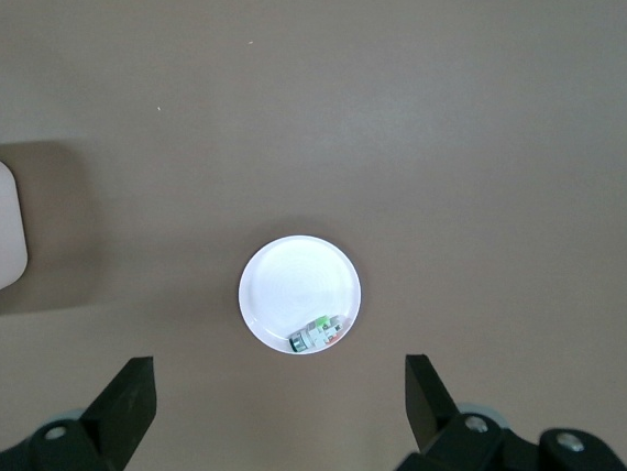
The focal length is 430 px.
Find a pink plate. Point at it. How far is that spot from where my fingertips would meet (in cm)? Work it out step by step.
Where the fingertips would meet: pixel (280, 363), depth ≈ 16.4 cm
Pink plate: pixel (283, 284), depth ≈ 65.7 cm
Ahead = object depth - fingertip depth = 65.7 - 16.4 = 49.3 cm
Right of the fingertips ≈ -2.8 cm
Down from the fingertips ≈ 5.7 cm
Straight-line distance = sqrt(ahead^2 + right^2 + down^2) = sqrt(49.3^2 + (-2.8)^2 + 5.7^2) = 49.7 cm
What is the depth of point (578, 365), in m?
0.679
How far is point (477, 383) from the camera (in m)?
0.679
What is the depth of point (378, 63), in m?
0.630
